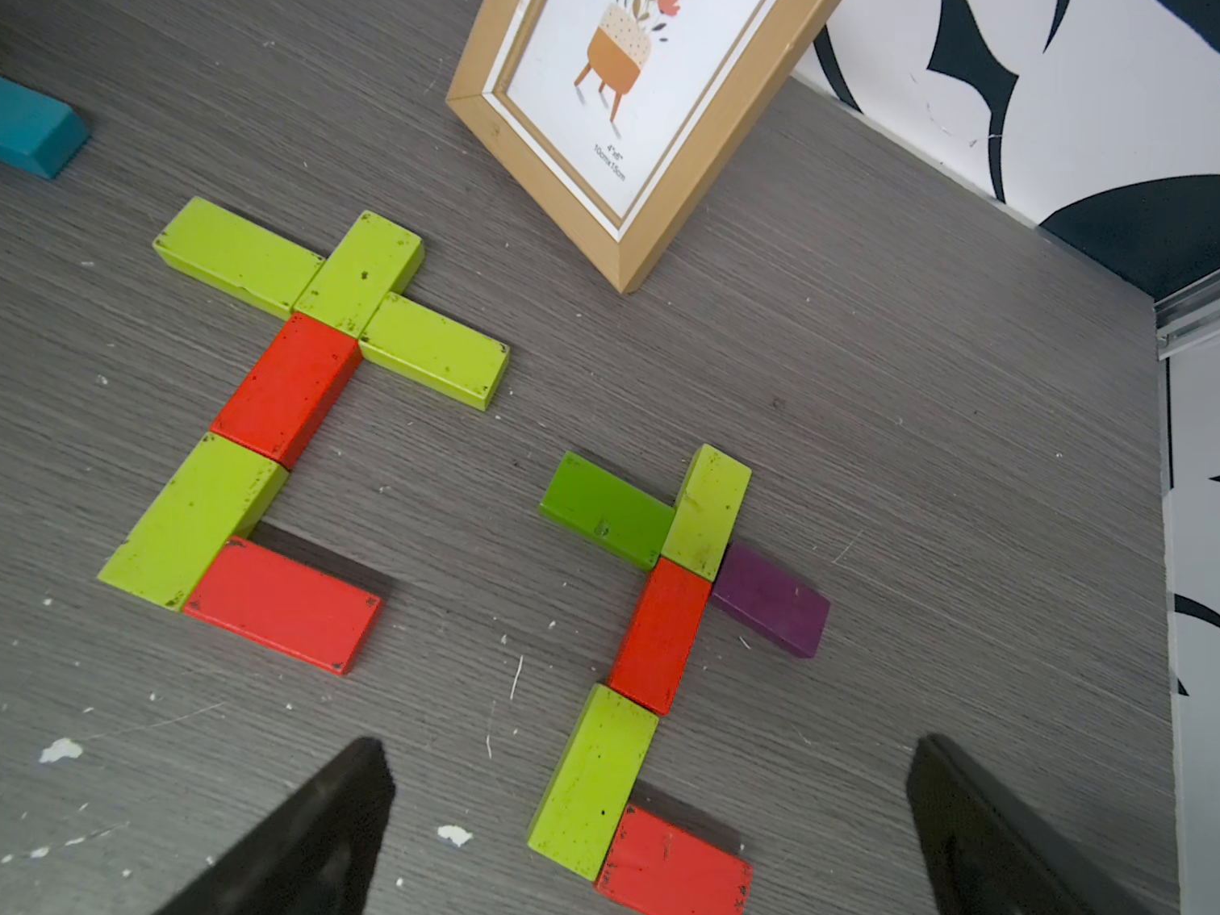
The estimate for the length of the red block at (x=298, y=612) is 6.1 centimeters.
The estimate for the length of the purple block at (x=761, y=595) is 5.9 centimeters.
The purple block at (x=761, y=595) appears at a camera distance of 26.1 centimeters.
